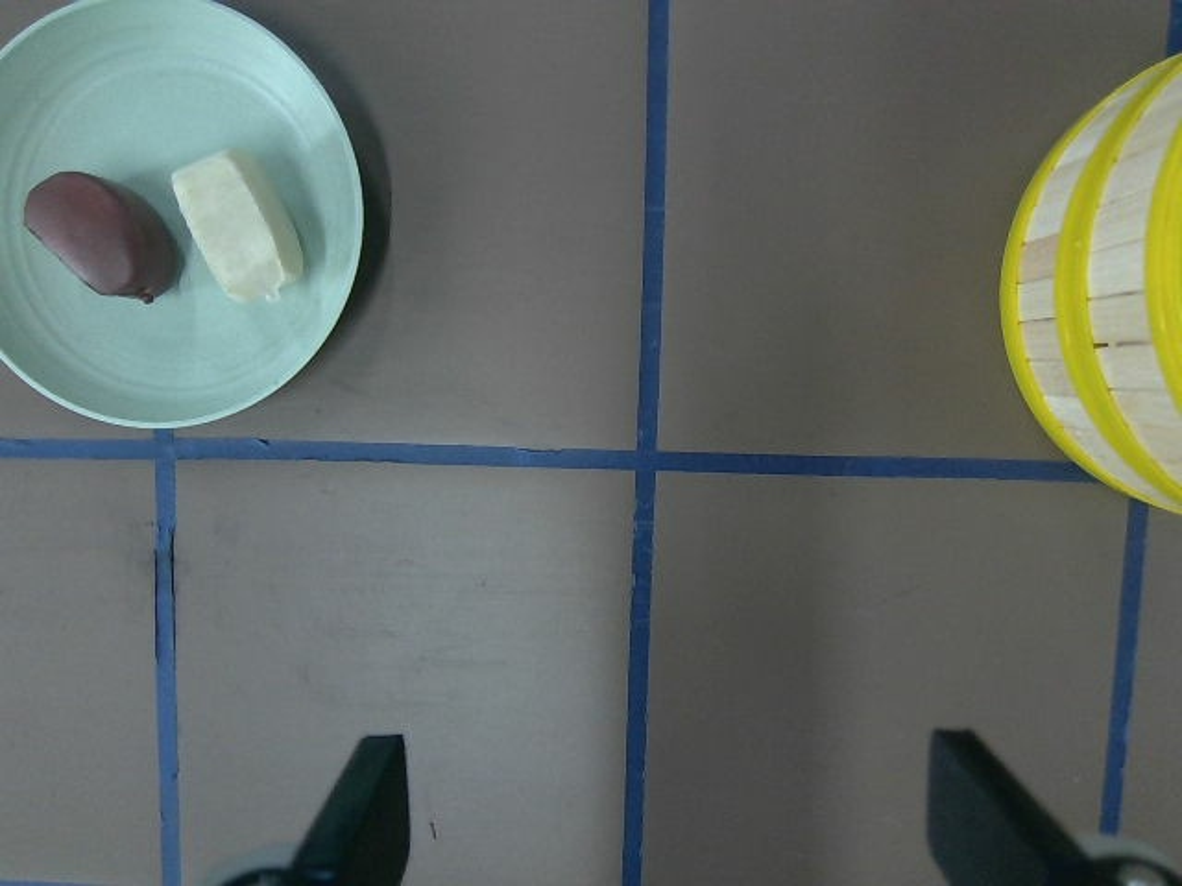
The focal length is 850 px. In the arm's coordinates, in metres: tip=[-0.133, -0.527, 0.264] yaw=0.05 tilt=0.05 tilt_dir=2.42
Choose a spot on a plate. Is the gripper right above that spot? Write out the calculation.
Plate: pixel (120, 91)
Where the gripper would land: (640, 523)
Gap right in the image ≈ -0.251 m
Gap up in the image ≈ 0.214 m
Image right, in the arm's axes = (cos(yaw), sin(yaw)) = (cos(0.05), sin(0.05)) = (0.999, 0.050)
Image up, in the arm's axes = (-sin(yaw), cos(yaw)) = (-0.050, 0.999)
Move = gap right · image right + gap up · image up = -0.251 · (0.999, 0.050) + 0.214 · (-0.050, 0.999) = (-0.261, 0.201) m
Goal = tip + move = (-0.133, -0.527) + (-0.261, 0.201) = (-0.394, -0.326) m
Distance to move = √((-0.261)² + 0.201²) = 0.329 m
Lined up (within 0.02 m)? 0.329 ≥ 0.02, so no
